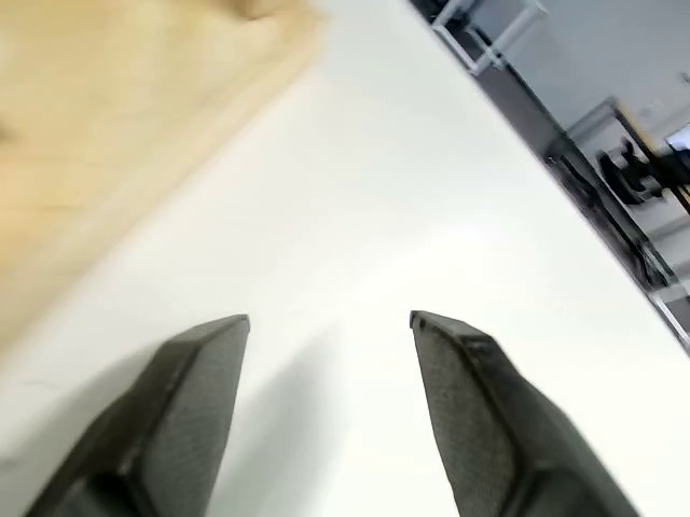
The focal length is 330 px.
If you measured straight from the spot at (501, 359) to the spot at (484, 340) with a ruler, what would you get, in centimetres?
0.6 centimetres
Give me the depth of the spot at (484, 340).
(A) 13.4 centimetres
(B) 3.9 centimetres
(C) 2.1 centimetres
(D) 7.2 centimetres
D
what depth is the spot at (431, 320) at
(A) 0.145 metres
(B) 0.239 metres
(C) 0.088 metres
C
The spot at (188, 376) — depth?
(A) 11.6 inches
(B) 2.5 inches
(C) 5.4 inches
B
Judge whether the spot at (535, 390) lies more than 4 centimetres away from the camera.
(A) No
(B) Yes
B
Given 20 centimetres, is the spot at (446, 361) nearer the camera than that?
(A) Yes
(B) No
A
